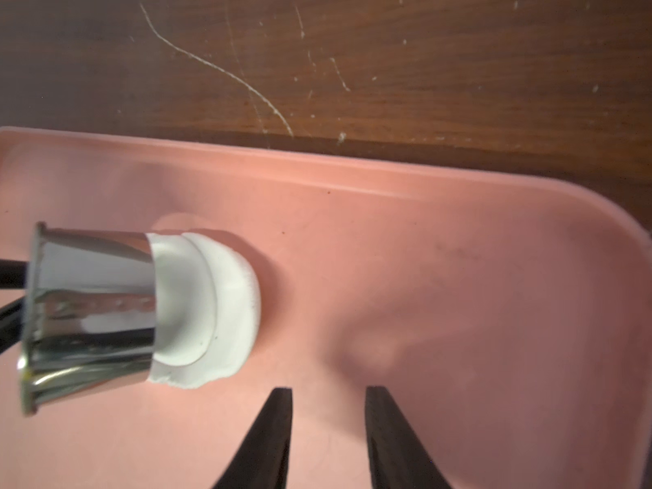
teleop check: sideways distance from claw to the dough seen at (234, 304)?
left 4cm
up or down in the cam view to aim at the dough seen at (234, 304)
up
